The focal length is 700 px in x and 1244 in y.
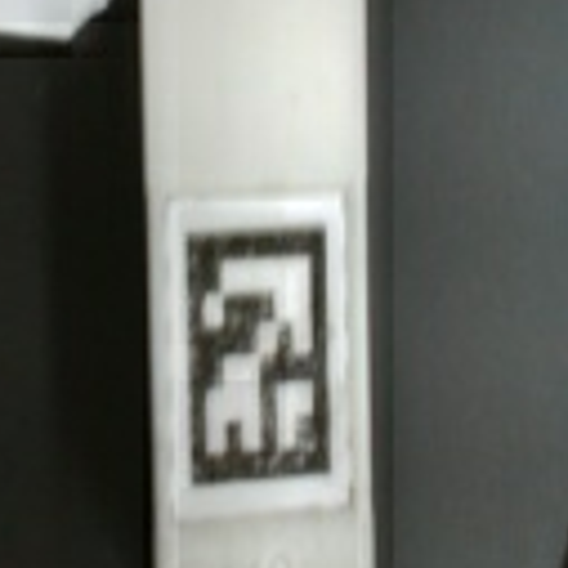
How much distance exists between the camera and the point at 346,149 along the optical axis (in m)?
0.098

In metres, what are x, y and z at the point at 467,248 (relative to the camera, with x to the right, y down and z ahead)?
(0.034, -0.004, 0.133)

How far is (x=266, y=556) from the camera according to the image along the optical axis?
9.9 centimetres

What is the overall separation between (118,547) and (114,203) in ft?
0.112

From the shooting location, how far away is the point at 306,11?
3.75 inches

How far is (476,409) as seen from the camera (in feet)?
0.443

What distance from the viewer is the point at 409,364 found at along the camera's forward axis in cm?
13.2

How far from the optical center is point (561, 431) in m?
0.138

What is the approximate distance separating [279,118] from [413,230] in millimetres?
44

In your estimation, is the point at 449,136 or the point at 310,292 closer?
the point at 310,292

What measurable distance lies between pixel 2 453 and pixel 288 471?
5.3cm

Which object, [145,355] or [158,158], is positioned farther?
[145,355]

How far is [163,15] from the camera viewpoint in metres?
0.092

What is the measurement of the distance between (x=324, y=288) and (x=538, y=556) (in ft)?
0.210

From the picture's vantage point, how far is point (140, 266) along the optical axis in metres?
0.122

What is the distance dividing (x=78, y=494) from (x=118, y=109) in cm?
3.8

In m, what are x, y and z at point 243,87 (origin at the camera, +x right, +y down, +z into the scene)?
(-0.005, -0.015, 0.095)

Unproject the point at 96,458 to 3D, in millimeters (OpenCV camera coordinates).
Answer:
(-33, 17, 122)

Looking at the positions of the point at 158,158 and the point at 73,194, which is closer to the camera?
the point at 158,158

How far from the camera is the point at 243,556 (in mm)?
98

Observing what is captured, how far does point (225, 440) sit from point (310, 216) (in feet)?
0.068
